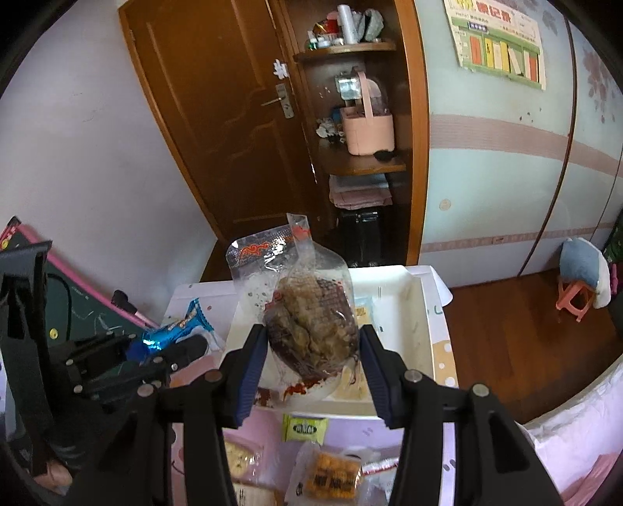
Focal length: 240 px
Which is nearer to us in this shot, the spot at (491, 352) or the spot at (439, 195)?
The spot at (439, 195).
What is the distance between the camera and the spot at (486, 291)?
About 106.0 centimetres.
Find the depth of the spot at (125, 143).
About 80.9 centimetres.
Is it the spot at (432, 340) or the spot at (333, 192) that's farther from the camera?
The spot at (333, 192).
